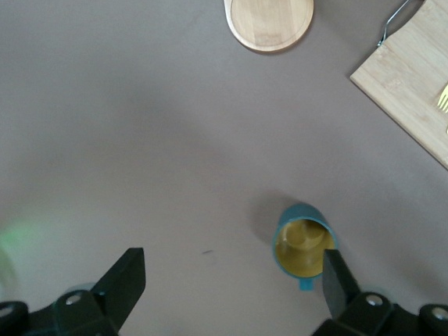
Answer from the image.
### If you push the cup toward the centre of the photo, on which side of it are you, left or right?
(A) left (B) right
B

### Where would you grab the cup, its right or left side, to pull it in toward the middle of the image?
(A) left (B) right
A

